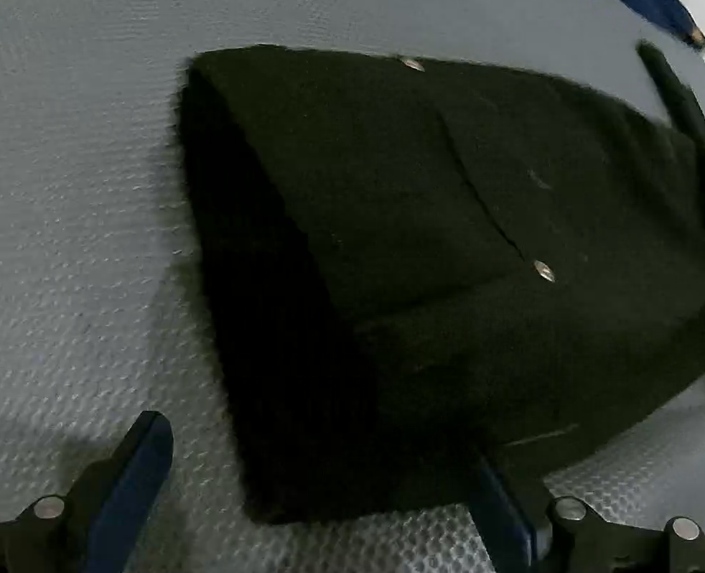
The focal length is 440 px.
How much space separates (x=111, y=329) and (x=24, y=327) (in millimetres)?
43

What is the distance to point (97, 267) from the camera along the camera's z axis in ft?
0.572

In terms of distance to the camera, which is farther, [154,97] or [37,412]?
[154,97]

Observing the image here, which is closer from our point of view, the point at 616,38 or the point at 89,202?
the point at 89,202

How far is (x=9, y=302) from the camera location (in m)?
0.156

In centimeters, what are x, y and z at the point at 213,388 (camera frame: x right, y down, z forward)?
(-5.7, 4.3, 17.4)

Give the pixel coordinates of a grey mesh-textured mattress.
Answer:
(36, 259)

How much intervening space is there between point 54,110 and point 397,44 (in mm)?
223

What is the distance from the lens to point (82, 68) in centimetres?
19.7

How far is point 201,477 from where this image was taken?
0.525 ft

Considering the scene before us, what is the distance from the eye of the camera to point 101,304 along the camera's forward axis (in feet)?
0.559

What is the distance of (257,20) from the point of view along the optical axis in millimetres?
243

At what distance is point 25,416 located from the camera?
0.144m

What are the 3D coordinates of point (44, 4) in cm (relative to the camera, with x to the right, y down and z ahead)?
(-20.3, -19.7, 20.0)

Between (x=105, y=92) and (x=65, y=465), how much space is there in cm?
19.1

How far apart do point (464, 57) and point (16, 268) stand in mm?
319

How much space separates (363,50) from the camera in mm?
261

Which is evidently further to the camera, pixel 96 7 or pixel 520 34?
pixel 520 34
